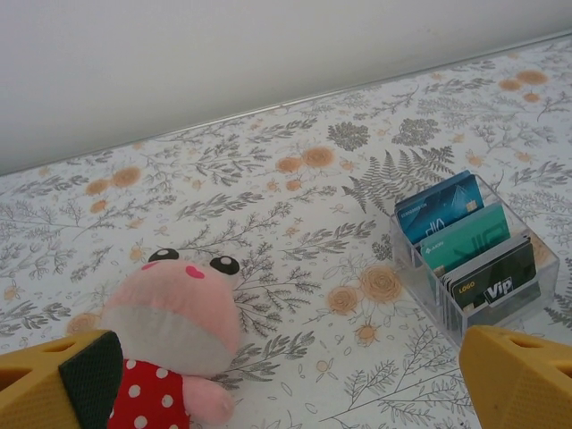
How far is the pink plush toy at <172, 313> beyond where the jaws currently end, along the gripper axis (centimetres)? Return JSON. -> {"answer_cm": 13.2}
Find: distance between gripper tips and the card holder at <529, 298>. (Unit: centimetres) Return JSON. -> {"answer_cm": 29.3}
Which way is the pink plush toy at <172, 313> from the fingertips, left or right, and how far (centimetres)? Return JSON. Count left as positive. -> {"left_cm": 8.5}
